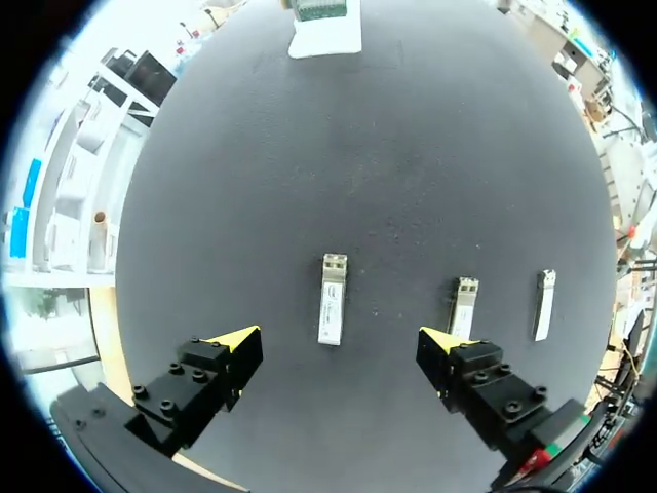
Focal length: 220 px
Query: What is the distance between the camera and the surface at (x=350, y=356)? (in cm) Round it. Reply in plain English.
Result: Relative to the camera, the surface at (x=350, y=356) sits at a depth of 13 centimeters.
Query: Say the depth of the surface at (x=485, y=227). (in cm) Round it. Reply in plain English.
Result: The camera is separated from the surface at (x=485, y=227) by 13 centimeters.
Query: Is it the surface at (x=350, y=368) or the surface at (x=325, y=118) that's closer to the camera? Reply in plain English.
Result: Comparing how far the surface at (x=350, y=368) and the surface at (x=325, y=118) are from the camera, the nearer is the surface at (x=350, y=368).
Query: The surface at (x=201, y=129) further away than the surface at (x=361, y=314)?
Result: Yep
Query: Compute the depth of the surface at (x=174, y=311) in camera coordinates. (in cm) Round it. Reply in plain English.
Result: The z-distance from the camera to the surface at (x=174, y=311) is 15 centimeters.
